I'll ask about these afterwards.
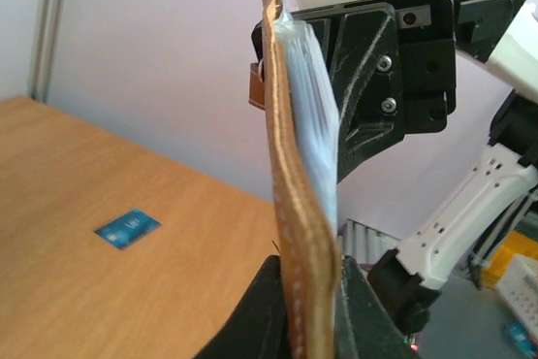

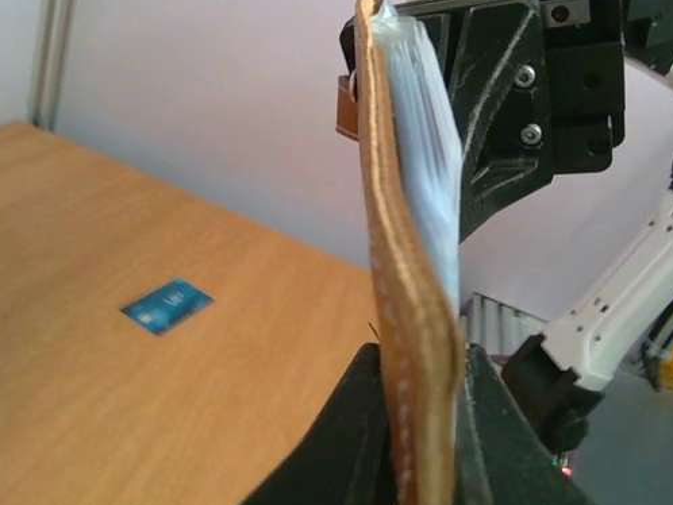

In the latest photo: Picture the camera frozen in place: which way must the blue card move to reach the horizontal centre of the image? Right
